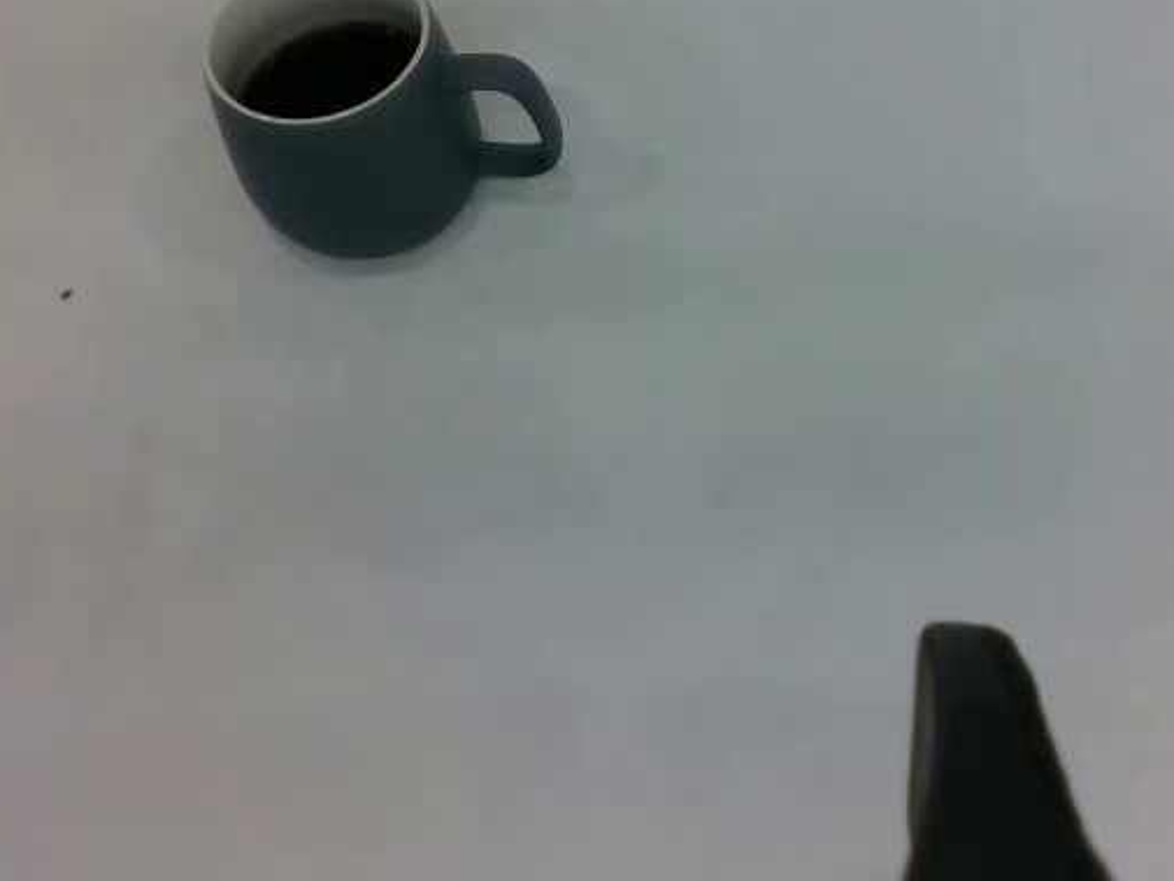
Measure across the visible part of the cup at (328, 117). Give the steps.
Actual span ≈ 9.4 cm
Edges: (237, 172), (449, 47)
Span in the image = √((449 − 237)² + (172 − 47)²) = 246 px
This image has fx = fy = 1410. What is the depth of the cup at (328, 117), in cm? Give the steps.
Depth = focal length × actual span / span in the image = 1410 × 9.4 / 246 = 53.9 cm
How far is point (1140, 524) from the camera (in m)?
0.507
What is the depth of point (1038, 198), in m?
0.579
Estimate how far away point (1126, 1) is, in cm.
63.1
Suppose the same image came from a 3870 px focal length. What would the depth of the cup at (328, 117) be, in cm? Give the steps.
Depth = focal length × actual span / span in the image = 3870 × 9.4 / 246 = 147.9 cm
